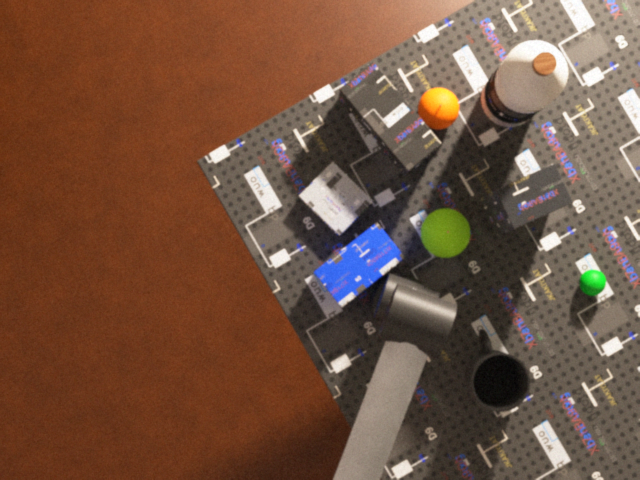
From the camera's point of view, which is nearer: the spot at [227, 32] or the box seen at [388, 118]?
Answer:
the box seen at [388, 118]
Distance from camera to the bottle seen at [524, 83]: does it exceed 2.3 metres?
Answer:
nope
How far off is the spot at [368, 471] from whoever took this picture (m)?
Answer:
approx. 1.52 metres
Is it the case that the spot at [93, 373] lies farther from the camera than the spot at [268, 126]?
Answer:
yep
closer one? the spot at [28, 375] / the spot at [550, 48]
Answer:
the spot at [550, 48]
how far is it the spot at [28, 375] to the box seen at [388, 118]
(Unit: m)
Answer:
approx. 1.29 metres
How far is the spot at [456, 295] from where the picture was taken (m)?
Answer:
approx. 1.93 metres
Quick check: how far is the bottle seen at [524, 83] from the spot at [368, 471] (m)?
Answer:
approx. 0.55 metres
